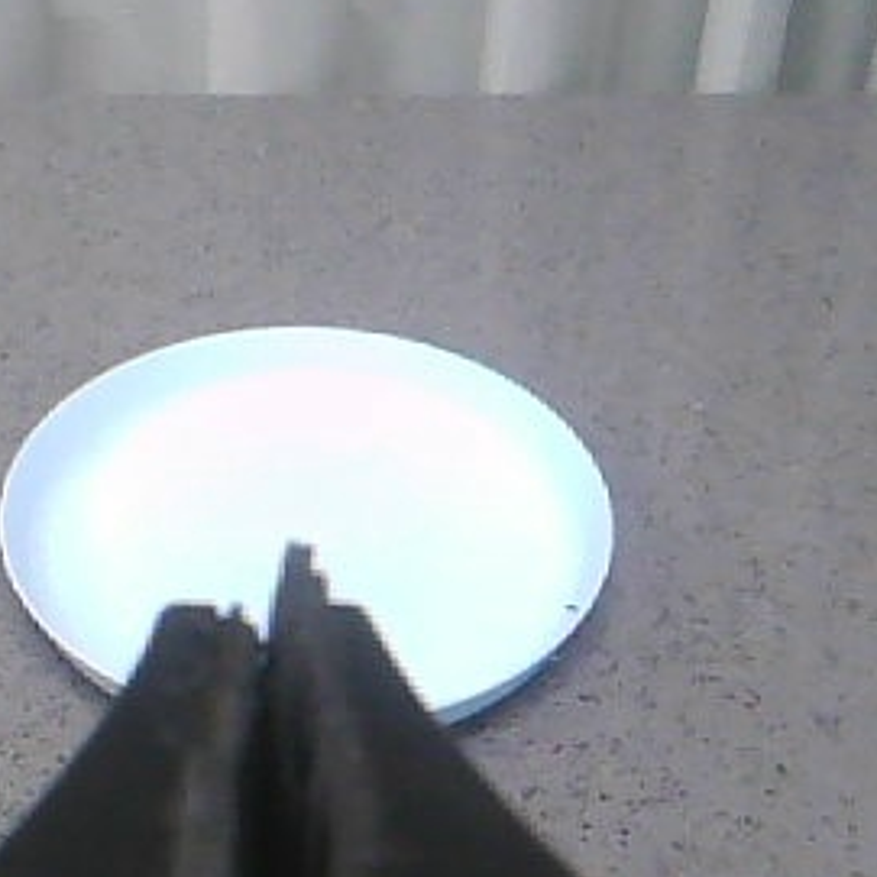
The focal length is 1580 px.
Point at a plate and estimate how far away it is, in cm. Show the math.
Position in the image: (302, 506)
Endpoints: (6, 488), (611, 546)
Size in pixels = sqrt((611 - 6)**2 + (546 - 488)**2) = 608 px
True size ~ 18.4 cm
Distance = focal length * true size / size in pixels = 1580 * 18.4 / 608 = 47.8 cm
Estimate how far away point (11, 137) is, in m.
0.735
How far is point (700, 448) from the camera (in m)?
0.537
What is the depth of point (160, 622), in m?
0.115
